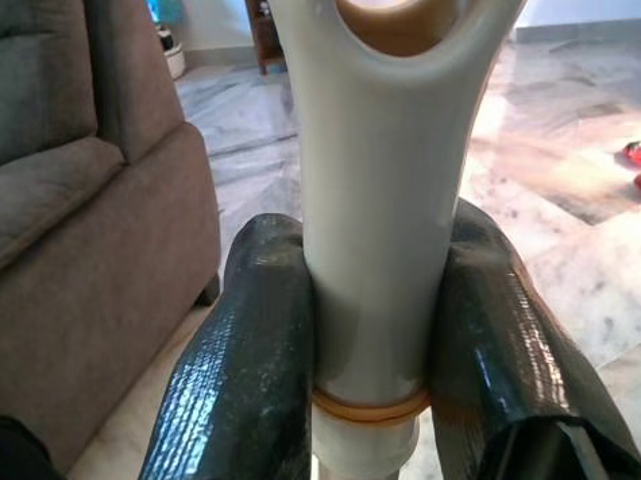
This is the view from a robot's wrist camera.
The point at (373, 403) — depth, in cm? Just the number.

9

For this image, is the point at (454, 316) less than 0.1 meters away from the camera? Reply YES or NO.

YES

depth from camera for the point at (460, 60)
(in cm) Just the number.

6

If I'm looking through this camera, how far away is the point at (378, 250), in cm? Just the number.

7

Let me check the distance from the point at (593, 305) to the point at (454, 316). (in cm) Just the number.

126

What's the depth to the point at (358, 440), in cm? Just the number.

10

